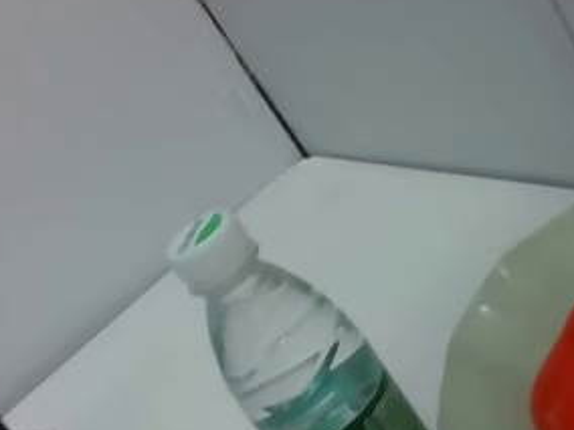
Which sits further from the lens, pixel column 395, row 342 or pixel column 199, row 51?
pixel column 199, row 51
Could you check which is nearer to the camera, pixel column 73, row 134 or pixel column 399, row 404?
pixel column 399, row 404
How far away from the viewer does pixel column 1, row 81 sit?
35.9 in
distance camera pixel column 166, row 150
38.3 in
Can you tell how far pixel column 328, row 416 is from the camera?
19.6 in
